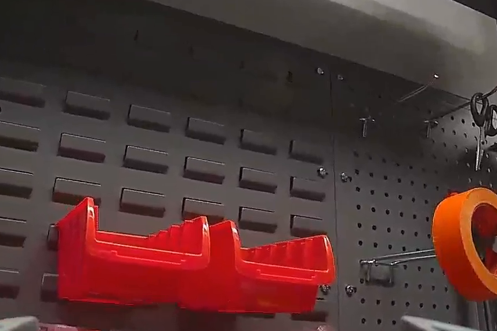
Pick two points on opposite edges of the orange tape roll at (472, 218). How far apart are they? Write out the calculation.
Real span ≈ 11.5 cm
Opposite edges: (467, 191), (489, 300)
Span in pixels = √((489 − 467)² + (300 − 191)²) = 111 px
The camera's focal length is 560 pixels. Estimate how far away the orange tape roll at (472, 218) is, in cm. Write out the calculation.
Depth = focal length × real span ÷ span in pixels = 560 × 11.5 ÷ 111 = 58.0 cm
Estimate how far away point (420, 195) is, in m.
0.818
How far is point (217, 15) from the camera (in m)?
0.881
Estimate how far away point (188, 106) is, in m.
0.686
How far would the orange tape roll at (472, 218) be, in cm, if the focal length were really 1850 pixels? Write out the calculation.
Depth = focal length × real span ÷ span in pixels = 1850 × 11.5 ÷ 111 = 191.7 cm
